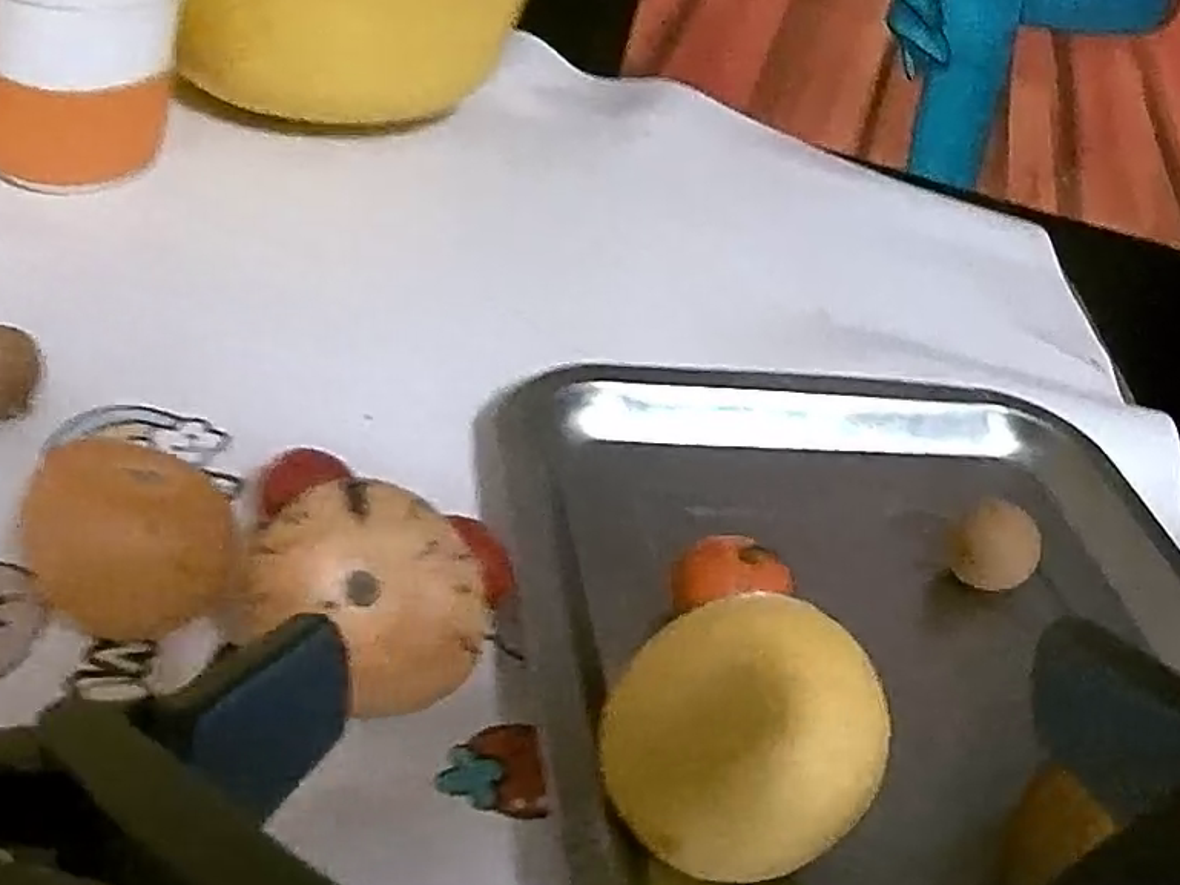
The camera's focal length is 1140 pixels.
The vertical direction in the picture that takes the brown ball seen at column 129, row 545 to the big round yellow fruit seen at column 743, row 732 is down.
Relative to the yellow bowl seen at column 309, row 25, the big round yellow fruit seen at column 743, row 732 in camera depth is closer.
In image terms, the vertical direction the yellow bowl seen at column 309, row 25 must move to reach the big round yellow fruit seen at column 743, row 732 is down.
